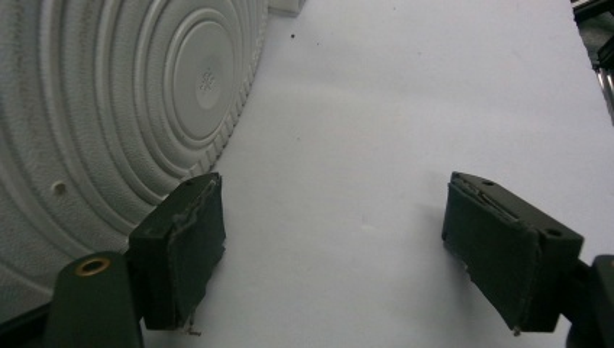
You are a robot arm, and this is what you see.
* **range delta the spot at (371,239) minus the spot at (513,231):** 40 millimeters
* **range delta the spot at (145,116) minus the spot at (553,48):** -70 millimeters
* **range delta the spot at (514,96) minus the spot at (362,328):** 43 millimeters
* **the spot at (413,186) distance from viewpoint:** 115 millimeters
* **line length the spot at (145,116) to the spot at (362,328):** 84 millimeters
